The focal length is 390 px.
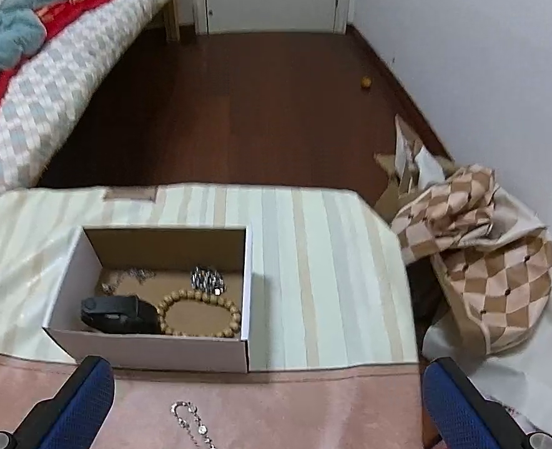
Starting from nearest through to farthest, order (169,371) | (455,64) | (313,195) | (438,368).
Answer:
(438,368) < (169,371) < (313,195) < (455,64)

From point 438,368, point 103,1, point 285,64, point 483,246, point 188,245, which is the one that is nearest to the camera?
point 438,368

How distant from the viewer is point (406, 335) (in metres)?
0.367

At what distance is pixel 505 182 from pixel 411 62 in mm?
775

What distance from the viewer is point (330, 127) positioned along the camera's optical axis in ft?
4.718

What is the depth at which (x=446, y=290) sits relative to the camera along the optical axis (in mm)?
643

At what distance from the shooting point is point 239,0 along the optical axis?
2.039 metres

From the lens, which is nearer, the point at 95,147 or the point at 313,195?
the point at 313,195

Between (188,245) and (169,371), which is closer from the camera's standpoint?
(169,371)

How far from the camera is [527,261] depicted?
659 mm

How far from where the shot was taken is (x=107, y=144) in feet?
4.397

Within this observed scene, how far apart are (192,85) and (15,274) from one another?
1.440 meters

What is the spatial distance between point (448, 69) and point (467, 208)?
69.7 cm

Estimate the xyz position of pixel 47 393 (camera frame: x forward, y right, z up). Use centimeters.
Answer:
(30.5, -22.6, -16.3)

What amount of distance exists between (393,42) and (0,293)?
1774mm

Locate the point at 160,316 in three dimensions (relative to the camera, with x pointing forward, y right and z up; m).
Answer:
(0.368, -0.117, -0.091)

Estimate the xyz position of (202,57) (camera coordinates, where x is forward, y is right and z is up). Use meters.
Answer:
(1.906, -0.386, 0.903)

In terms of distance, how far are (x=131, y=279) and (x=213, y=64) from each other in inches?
66.12

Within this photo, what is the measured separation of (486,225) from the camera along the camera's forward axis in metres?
0.706

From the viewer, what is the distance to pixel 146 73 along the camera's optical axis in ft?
5.803

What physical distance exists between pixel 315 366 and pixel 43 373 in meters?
0.277

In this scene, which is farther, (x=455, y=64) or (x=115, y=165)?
(x=115, y=165)

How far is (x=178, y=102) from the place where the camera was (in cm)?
155.2
